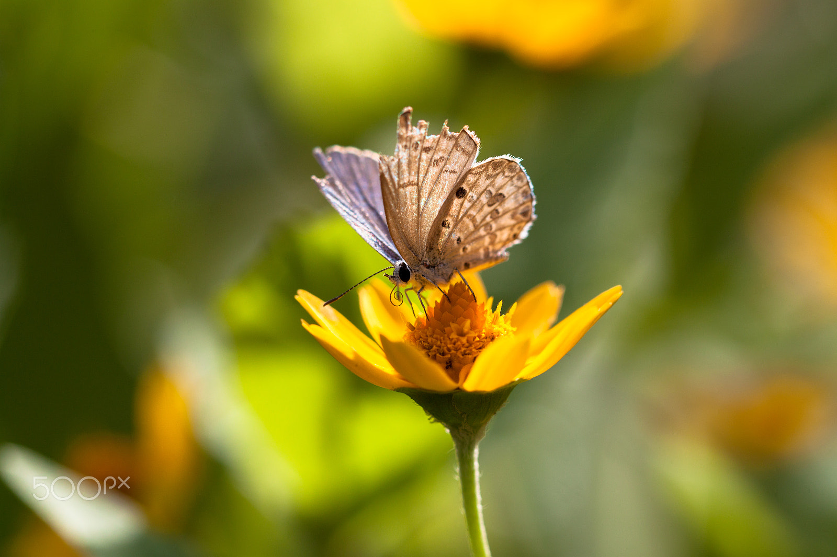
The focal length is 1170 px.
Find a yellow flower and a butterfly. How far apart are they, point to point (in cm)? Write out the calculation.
Yellow flower: at (454, 335), depth ≈ 13.4 cm
Butterfly: at (430, 202), depth ≈ 13.6 cm
Difference across the image ≈ 1.6 cm
Depth difference = 13.6 − 13.4 = 0.2 cm
Distance = √(difference across the image² + depth difference²) = √(1.6² + 0.2²) = 1.6 cm
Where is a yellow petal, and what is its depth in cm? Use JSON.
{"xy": [357, 360], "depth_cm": 11.9}
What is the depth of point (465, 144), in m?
0.131
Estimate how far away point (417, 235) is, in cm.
13.7
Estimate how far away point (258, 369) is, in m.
0.153
